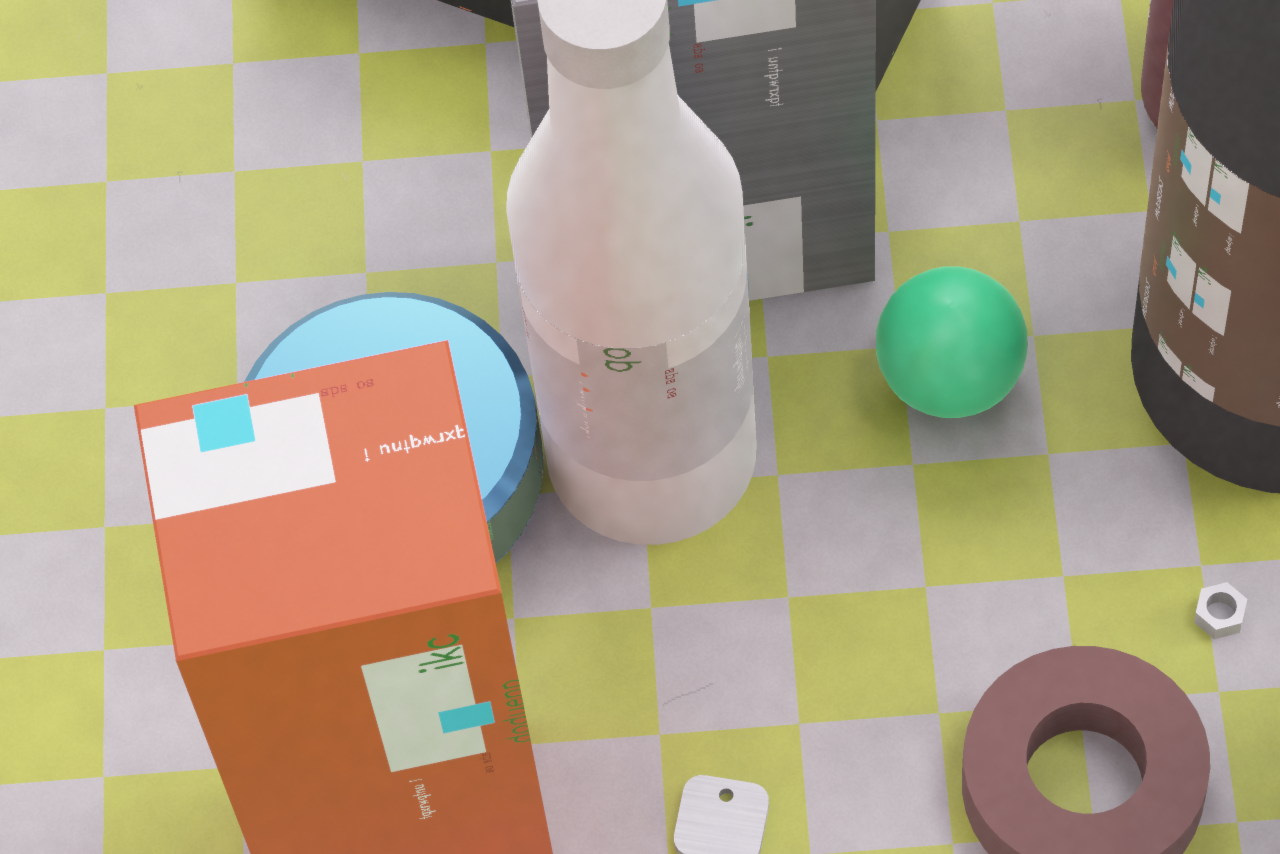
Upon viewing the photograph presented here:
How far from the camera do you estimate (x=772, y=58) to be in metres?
1.01

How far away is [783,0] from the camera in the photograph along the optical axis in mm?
989

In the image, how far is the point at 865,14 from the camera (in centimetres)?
100.0

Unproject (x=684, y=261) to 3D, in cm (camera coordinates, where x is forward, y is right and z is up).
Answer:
(96.3, 1.1, 4.1)

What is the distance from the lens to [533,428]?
1.07 metres

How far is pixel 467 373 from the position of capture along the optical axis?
1077 millimetres

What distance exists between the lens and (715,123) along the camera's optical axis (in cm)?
103.5

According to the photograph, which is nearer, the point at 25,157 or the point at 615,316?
the point at 615,316

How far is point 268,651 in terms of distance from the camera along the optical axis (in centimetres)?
84.8

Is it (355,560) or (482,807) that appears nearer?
(355,560)

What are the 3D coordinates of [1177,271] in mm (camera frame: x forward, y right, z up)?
(1019, 142, 41)

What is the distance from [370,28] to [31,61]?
0.339 ft

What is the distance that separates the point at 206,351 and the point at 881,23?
21.8cm

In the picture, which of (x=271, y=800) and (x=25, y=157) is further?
(x=25, y=157)

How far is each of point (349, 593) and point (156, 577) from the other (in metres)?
0.26

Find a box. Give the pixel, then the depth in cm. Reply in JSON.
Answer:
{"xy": [343, 610], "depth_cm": 84.5}

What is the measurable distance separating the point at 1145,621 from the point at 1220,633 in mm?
21

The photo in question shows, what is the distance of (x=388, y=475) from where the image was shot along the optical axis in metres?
0.86

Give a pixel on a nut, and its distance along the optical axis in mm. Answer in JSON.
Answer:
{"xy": [1227, 598], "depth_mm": 1068}
